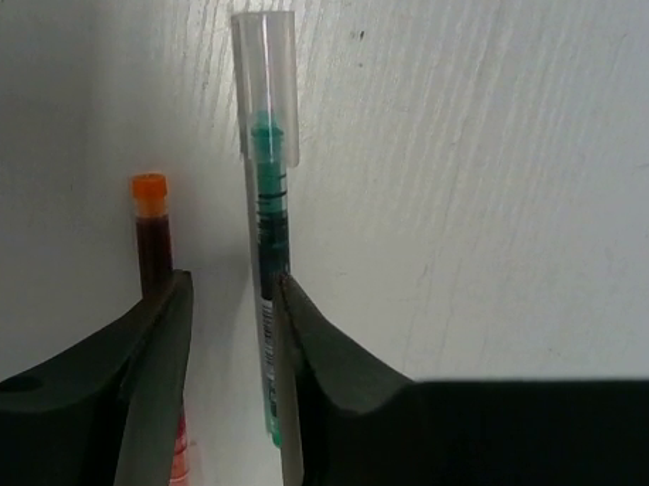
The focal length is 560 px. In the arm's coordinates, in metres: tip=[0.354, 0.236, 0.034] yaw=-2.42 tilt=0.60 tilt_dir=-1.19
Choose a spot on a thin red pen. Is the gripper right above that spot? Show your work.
Thin red pen: at (150, 244)
Where the gripper would land: (217, 252)
Gap right in the picture ~ -0.020 m
Gap up in the picture ~ 0.007 m
Picture right, in the arm's axes = (cos(yaw), sin(yaw)) = (cos(-2.42), sin(-2.42)) = (-0.751, -0.661)
Picture up, in the arm's axes = (-sin(yaw), cos(yaw)) = (0.661, -0.751)
Move = gap right * picture right + gap up * picture up = -0.020 * (-0.751, -0.661) + 0.007 * (0.661, -0.751) = (0.020, 0.008) m
New position = tip + move = (0.354, 0.236) + (0.020, 0.008) = (0.374, 0.244) m
Length of the move = sqrt(0.020**2 + 0.008**2) = 0.022 m
Lined up (within 0.02 m)? 0.022 >= 0.02, so no
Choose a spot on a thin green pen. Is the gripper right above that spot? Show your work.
Thin green pen: at (268, 206)
Where the gripper would land: (217, 252)
Gap right in the picture ~ 0.015 m
Gap up in the picture ~ 0.016 m
Picture right, in the arm's axes = (cos(yaw), sin(yaw)) = (cos(-2.42), sin(-2.42)) = (-0.751, -0.661)
Picture up, in the arm's axes = (-sin(yaw), cos(yaw)) = (0.661, -0.751)
Move = gap right * picture right + gap up * picture up = 0.015 * (-0.751, -0.661) + 0.016 * (0.661, -0.751) = (-0.001, -0.022) m
New position = tip + move = (0.354, 0.236) + (-0.001, -0.022) = (0.353, 0.214) m
Length of the move = sqrt((-0.001)**2 + (-0.022)**2) = 0.022 m
Lined up (within 0.02 m)? 0.022 >= 0.02, so no
